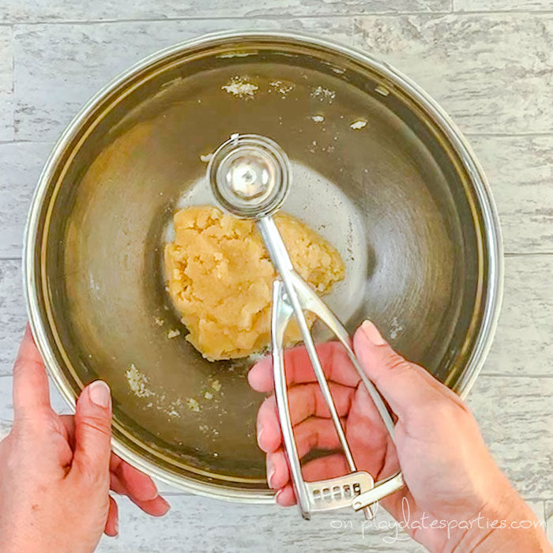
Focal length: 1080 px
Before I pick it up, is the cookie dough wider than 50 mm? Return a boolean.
True
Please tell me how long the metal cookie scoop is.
218 mm.
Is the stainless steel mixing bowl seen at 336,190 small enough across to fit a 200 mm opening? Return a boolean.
False
